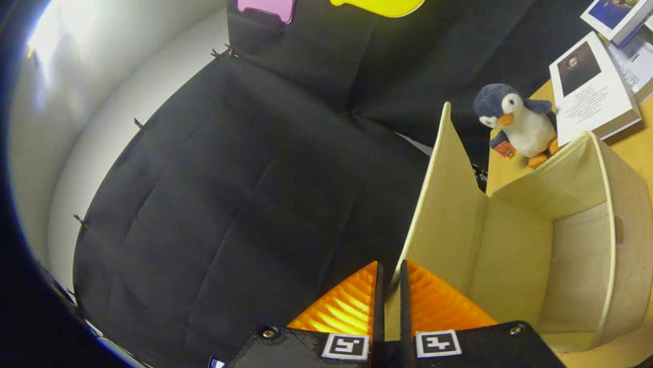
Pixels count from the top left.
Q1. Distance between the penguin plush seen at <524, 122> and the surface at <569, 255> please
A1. approx. 31 cm

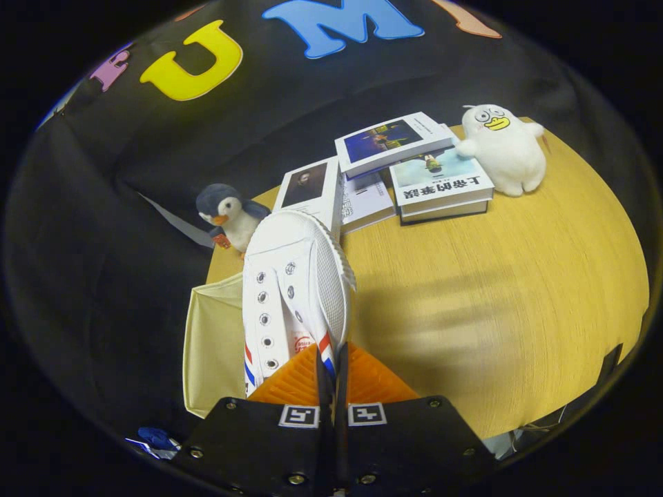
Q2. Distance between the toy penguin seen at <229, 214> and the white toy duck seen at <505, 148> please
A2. approx. 56 cm

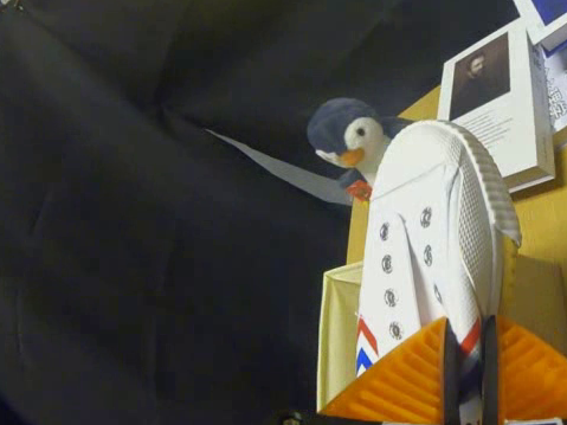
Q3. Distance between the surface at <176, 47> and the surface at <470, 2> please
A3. approx. 70 cm

